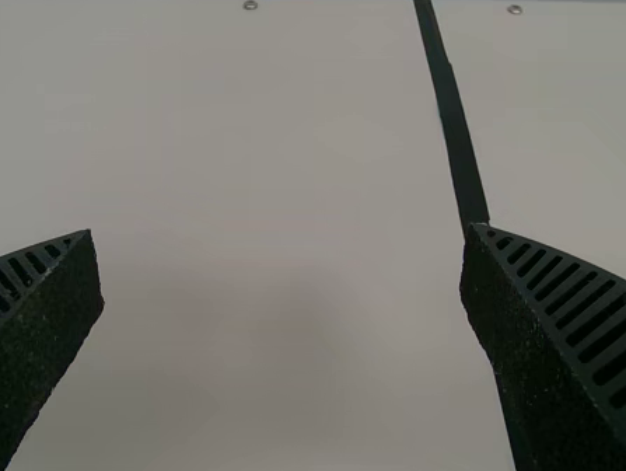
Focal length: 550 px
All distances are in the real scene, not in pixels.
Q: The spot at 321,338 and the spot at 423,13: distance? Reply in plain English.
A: In the real scene, the spot at 321,338 and the spot at 423,13 are separated by 36.8 cm, point to point.
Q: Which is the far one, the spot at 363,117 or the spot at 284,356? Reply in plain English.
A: Of the spot at 363,117 and the spot at 284,356, the more remote from the camera is the spot at 363,117.
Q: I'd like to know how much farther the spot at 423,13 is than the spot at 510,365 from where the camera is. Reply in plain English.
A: The spot at 423,13 is farther from the camera than the spot at 510,365 by 43.5 cm.
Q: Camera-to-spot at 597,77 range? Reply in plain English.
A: Seen from the camera, the spot at 597,77 lies at a depth of 46.7 cm.
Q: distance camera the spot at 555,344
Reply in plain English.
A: The estimated depth of the spot at 555,344 from the camera is 8.1 cm.
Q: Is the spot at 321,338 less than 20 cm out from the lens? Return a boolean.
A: False
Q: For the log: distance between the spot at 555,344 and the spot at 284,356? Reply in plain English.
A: The real-world distance between the spot at 555,344 and the spot at 284,356 is approximately 22.8 cm.
